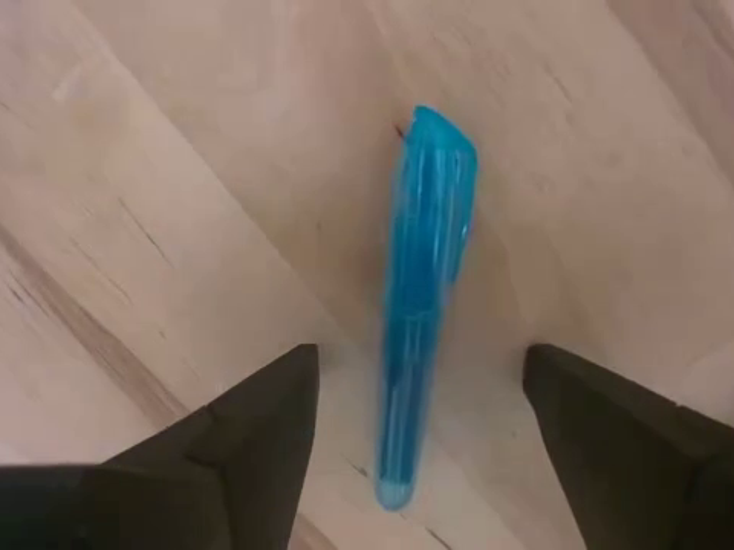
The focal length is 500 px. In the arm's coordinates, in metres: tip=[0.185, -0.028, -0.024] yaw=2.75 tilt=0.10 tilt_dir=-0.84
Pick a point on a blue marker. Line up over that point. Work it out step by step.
Blue marker: pixel (421, 298)
Spot straight below the gripper: (431, 362)
Offset right in the image ≈ -0.002 m
Offset up in the image ≈ 0.019 m
Image right, in the arm's axes = (cos(yaw), sin(yaw)) = (cos(2.75), sin(2.75)) = (-0.924, 0.382)
Image up, in the arm's axes = (-sin(yaw), cos(yaw)) = (-0.382, -0.924)
Move = offset right * image right + offset up * image up = -0.002 * (-0.924, 0.382) + 0.019 * (-0.382, -0.924) = (-0.005, -0.018) m
Goal = tip + move = (0.185, -0.028) + (-0.005, -0.018) = (0.180, -0.046) m
Distance to move = sqrt((-0.005)^2 + (-0.018)^2) = 0.019 m
Lined up before the move (within 0.02 m)? 0.019 < 0.02, so yes
